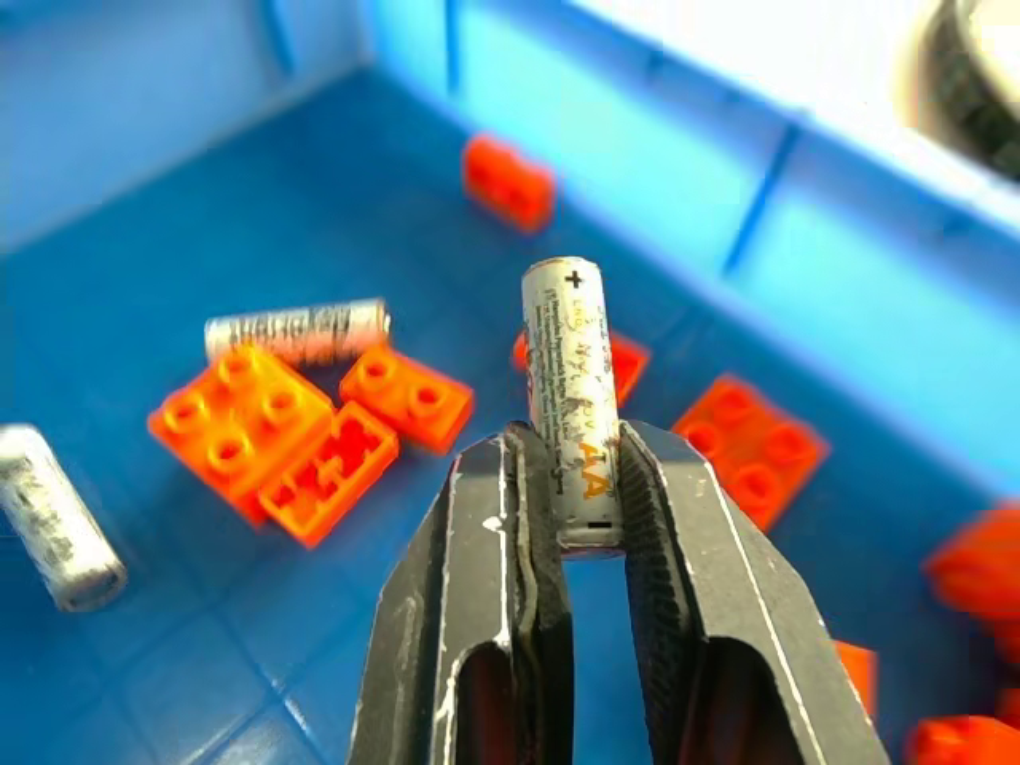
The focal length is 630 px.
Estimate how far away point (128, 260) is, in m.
0.19
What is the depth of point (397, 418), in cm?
15.5
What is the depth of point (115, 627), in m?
0.14
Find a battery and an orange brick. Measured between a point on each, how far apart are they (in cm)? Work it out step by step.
Battery: at (571, 391), depth ≈ 9.8 cm
Orange brick: at (416, 399), depth ≈ 15.6 cm
Difference across the image ≈ 3.2 cm
Depth difference = 15.6 - 9.8 = 5.8 cm
Total distance = √(difference across the image² + depth difference²) = √(3.2² + 5.8²) = 6.6 cm
